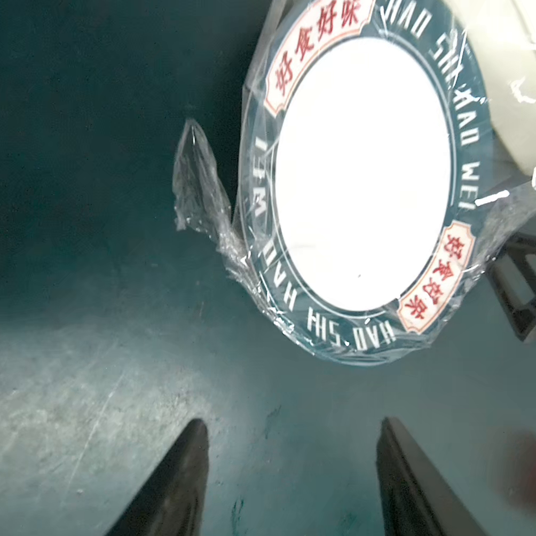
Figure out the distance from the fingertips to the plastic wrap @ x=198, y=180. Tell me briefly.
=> It measures 4.2 inches.
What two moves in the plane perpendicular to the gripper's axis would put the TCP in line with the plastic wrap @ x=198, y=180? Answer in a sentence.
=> The gripper should go 1.7 inches to the left and 1.6 inches up.
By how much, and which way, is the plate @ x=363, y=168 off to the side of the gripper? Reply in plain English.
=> 1.5 inches to the right to line up with the plate @ x=363, y=168.
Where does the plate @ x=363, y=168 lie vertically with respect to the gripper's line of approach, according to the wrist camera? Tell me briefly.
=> That's 1.2 inches up, gripper frame.
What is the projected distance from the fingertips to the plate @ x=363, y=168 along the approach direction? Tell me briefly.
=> About 5.4 inches along the axis.
